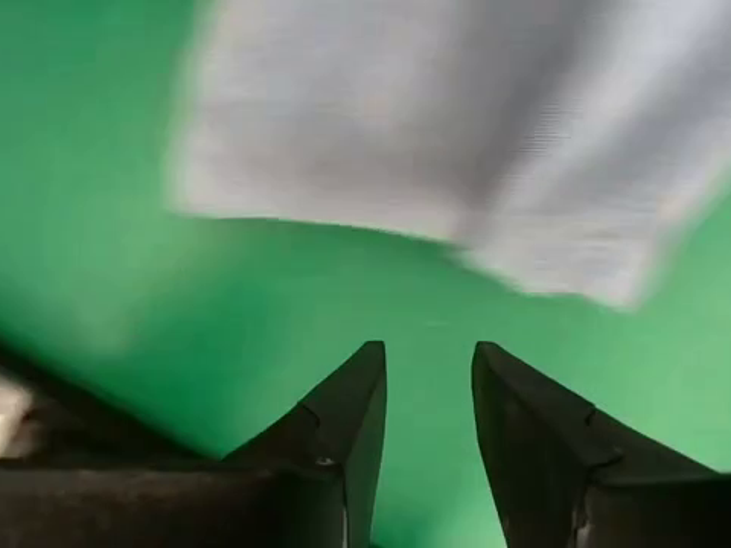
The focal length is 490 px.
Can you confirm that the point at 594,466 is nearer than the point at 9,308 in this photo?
Yes

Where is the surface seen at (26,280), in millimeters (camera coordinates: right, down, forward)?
(-126, 3, 183)

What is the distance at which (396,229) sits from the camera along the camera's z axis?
0.175 meters

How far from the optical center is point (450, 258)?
0.178 m

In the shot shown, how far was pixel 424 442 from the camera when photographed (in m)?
0.204

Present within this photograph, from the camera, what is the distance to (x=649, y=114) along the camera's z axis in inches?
6.35

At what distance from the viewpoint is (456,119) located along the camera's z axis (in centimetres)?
16.3

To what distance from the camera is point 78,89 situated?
0.525ft

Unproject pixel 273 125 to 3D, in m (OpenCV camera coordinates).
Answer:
(-0.030, -0.049, 0.164)

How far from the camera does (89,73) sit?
0.159 metres

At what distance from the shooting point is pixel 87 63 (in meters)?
0.157

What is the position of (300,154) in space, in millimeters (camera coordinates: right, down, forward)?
(-22, -40, 167)

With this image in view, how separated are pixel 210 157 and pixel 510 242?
108 millimetres

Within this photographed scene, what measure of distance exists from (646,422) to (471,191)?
12.4cm

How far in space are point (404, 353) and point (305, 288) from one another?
0.046m

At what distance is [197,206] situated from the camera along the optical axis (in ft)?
0.567

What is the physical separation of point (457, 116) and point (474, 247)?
0.046 metres

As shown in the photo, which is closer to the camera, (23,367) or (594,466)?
(594,466)

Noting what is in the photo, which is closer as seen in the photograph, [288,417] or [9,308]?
[288,417]

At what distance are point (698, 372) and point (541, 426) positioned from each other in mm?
166

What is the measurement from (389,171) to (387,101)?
23 millimetres
